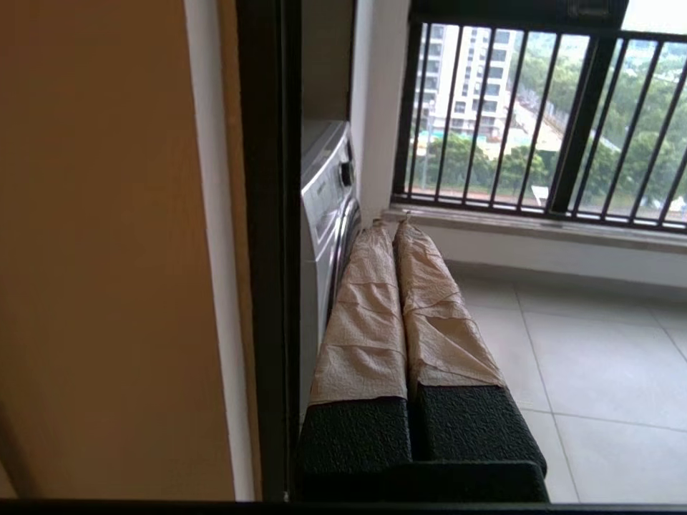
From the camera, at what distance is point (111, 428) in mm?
506

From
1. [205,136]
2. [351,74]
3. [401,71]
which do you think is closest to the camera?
[205,136]

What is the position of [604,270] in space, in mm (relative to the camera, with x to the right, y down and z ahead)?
(1201, 58, 2108)

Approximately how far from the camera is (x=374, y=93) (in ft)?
6.068

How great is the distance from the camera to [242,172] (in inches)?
16.39

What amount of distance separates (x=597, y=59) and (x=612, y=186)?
0.579m

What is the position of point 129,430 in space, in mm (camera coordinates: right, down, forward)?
(-233, 189, 504)

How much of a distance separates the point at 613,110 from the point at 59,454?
2124mm

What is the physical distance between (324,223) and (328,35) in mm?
527

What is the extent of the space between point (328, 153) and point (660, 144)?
1.634m

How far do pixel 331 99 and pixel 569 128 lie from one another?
3.963 feet

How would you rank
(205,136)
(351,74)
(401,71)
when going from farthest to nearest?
(401,71) > (351,74) > (205,136)

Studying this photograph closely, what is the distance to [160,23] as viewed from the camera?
0.298 metres

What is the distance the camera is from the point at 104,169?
13.89 inches

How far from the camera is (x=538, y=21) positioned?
67.78 inches

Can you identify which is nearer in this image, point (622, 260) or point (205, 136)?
point (205, 136)

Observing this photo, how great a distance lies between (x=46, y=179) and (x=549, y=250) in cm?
209.3

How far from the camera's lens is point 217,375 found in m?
0.449

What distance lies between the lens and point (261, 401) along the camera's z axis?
57.9cm

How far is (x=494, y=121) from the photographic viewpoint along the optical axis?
6.496 feet

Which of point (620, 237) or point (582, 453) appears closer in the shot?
point (582, 453)

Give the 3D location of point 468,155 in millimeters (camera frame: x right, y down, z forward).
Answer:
(557, -454, 2068)

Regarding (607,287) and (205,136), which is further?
(607,287)
